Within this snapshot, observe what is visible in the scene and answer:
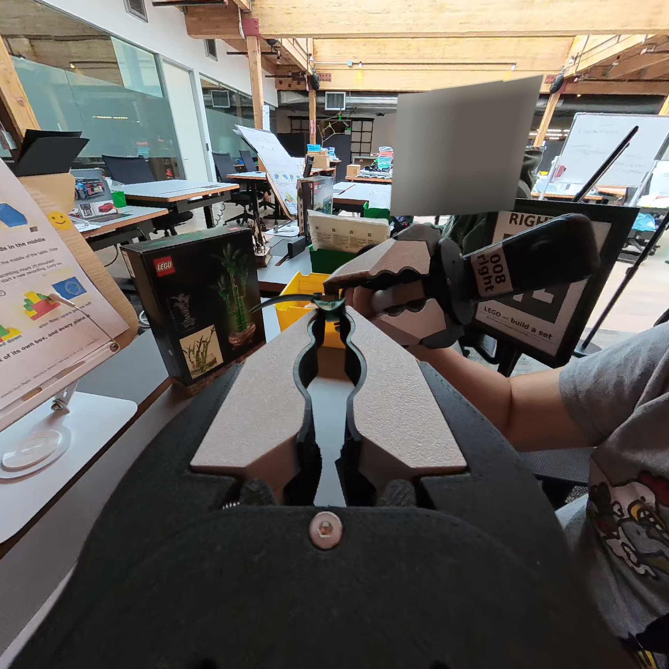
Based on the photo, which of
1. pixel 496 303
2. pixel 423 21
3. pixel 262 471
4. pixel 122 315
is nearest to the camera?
pixel 262 471

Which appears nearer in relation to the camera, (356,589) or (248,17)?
(356,589)

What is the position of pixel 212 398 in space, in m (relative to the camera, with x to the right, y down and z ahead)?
(-0.036, 0.019, 0.082)

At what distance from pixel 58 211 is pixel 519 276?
0.556 meters

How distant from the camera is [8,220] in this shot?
32.6cm

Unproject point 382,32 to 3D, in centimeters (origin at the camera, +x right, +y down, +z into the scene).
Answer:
(80.4, -503.6, 467.6)

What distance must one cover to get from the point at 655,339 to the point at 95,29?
6.479m

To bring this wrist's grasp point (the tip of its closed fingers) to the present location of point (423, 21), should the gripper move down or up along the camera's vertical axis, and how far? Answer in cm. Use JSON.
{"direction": "up", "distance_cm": 503.1}

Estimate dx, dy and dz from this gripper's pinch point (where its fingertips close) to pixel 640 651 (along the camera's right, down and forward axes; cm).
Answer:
(28.2, 30.5, 10.5)

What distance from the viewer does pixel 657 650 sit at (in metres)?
0.246

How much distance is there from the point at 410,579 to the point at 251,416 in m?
0.050

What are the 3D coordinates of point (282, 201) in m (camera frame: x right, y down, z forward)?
(-0.236, -0.604, 1.280)

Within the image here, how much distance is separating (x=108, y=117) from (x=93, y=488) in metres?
5.853

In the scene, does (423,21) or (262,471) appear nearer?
(262,471)

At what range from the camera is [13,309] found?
320 mm

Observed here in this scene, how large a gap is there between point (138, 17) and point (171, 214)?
4567 millimetres

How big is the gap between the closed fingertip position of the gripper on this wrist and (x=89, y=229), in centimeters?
200.5

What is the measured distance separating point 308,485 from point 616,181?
14.369ft

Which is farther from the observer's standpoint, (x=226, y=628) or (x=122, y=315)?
(x=122, y=315)

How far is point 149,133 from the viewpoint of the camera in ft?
15.778

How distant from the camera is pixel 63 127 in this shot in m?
3.549

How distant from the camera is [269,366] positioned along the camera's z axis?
0.094m

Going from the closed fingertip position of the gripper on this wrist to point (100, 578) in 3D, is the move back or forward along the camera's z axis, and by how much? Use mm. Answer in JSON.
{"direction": "back", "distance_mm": 105}

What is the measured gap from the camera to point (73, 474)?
1.248 feet

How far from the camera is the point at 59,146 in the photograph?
1.304 m

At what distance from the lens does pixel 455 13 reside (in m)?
4.406

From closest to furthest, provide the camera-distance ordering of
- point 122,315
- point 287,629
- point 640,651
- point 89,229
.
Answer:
point 287,629 < point 640,651 < point 122,315 < point 89,229
